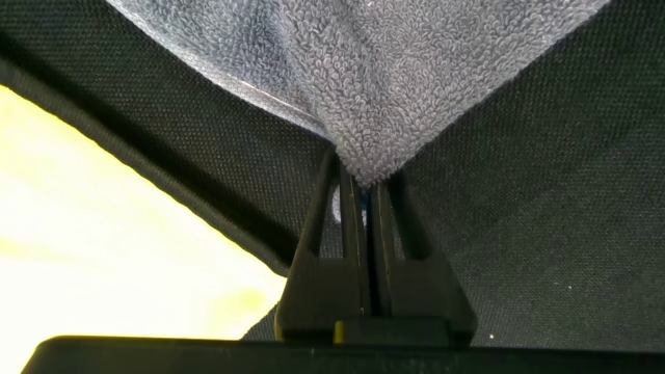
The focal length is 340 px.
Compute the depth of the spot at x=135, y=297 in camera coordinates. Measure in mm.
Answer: about 165 millimetres
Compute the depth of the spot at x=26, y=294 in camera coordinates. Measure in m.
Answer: about 0.168 metres
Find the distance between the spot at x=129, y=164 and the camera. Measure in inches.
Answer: about 5.2 inches
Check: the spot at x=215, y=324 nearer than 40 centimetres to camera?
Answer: yes
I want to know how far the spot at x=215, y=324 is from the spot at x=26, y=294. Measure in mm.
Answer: about 97 millimetres
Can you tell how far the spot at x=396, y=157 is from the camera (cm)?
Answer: about 11.7 centimetres
